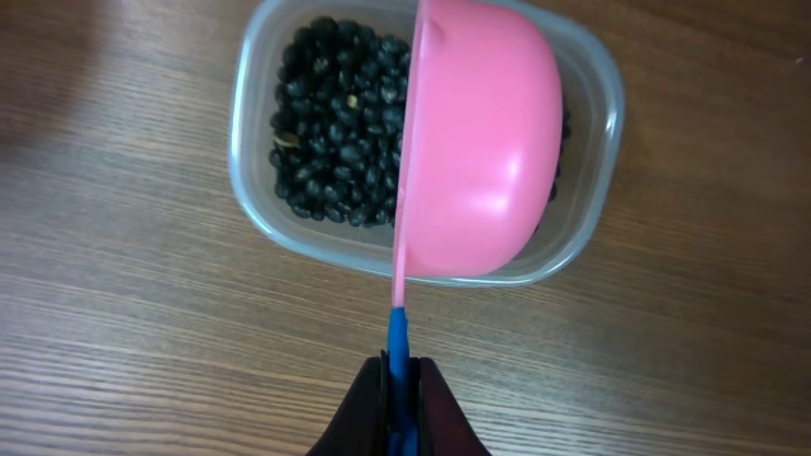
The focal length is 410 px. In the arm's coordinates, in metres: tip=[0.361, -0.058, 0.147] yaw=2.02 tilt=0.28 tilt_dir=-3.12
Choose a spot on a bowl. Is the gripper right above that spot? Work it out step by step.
Bowl: at (352, 247)
Going straight down, the gripper lands at: (379, 274)
Offset right in the image: about -0.010 m
Offset up in the image: about 0.011 m
Image right, in the arm's axes = (cos(yaw), sin(yaw)) = (cos(2.02), sin(2.02)) = (-0.434, 0.901)
Image up, in the arm's axes = (-sin(yaw), cos(yaw)) = (-0.901, -0.434)
Move = offset right * image right + offset up * image up = -0.010 * (-0.434, 0.901) + 0.011 * (-0.901, -0.434) = (-0.006, -0.014) m
Goal = tip + move = (0.361, -0.058) + (-0.006, -0.014) = (0.355, -0.072) m
Distance to move = sqrt((-0.006)^2 + (-0.014)^2) = 0.015 m
Lined up (within 0.02 m)? 0.015 < 0.02, so yes
